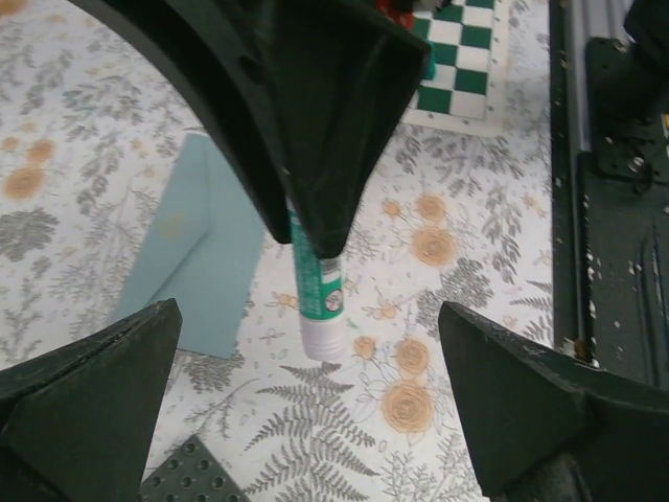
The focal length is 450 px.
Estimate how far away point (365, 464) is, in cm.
33.8
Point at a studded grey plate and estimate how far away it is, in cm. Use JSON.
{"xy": [190, 478], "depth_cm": 32.5}
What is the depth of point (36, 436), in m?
0.074
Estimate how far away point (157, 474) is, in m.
0.328
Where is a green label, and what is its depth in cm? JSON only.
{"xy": [320, 276], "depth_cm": 17.7}
